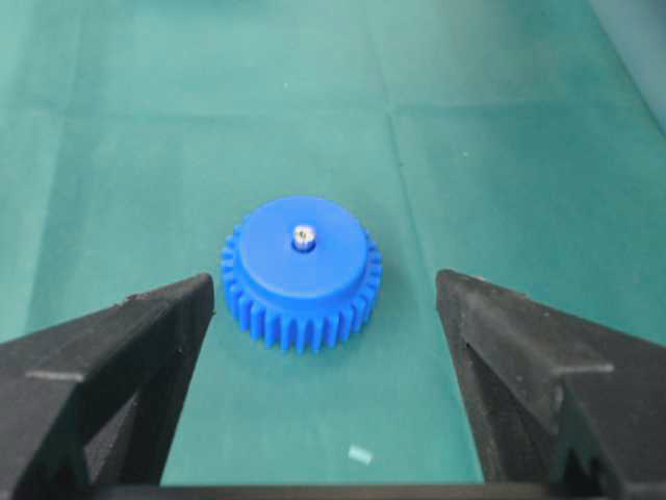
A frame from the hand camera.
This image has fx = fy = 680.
To fit around the gear, the fingers should spread 8.8 cm.
Measured in 3D, the distance from the gear at (301, 274) to the hub at (303, 238) is 2.1 cm.
